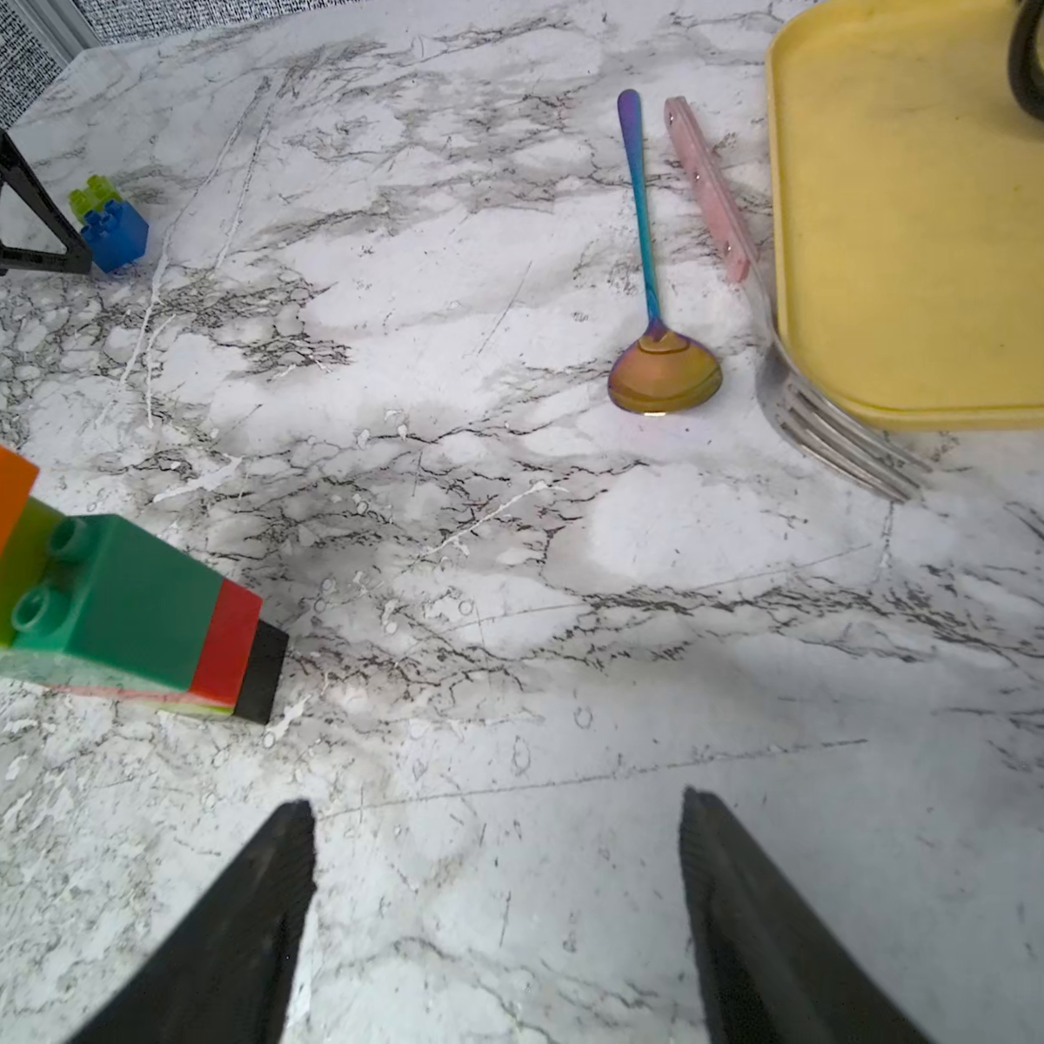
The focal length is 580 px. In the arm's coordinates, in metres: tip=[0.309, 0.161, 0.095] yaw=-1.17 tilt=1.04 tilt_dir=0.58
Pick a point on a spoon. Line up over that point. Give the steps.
Spoon: at (662, 361)
Spot straight below the gripper: (582, 861)
Error right in the picture ≈ 0.043 m
Error up in the picture ≈ 0.146 m
Picture right, in the arm's axes = (cos(yaw), sin(yaw)) = (cos(-1.17), sin(-1.17)) = (0.390, -0.921)
Picture up, in the arm's axes = (-sin(yaw), cos(yaw)) = (0.921, 0.390)
Move = error right × picture right + error up × picture up = 0.043 × (0.390, -0.921) + 0.146 × (0.921, 0.390) = (0.151, 0.017) m
Goal = tip + move = (0.309, 0.161) + (0.151, 0.017) = (0.460, 0.178) m
Length of the move = √(0.151² + 0.017²) = 0.152 m
Already lined up (within 0.02 m)? 0.152 ≥ 0.02, so no
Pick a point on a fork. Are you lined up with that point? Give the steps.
Fork: at (841, 445)
Spot straight below the gripper: (582, 861)
Error right in the picture ≈ 0.093 m
Error up in the picture ≈ 0.107 m
Picture right, in the arm's axes = (cos(yaw), sin(yaw)) = (cos(-1.17), sin(-1.17)) = (0.390, -0.921)
Picture up, in the arm's axes = (-sin(yaw), cos(yaw)) = (0.921, 0.390)
Move = error right × picture right + error up × picture up = 0.093 × (0.390, -0.921) + 0.107 × (0.921, 0.390) = (0.135, -0.044) m
Goal = tip + move = (0.309, 0.161) + (0.135, -0.044) = (0.444, 0.117) m
Length of the move = √(0.135² + (-0.044)²) = 0.142 m
Lined up (within 0.02 m)? 0.142 ≥ 0.02, so no
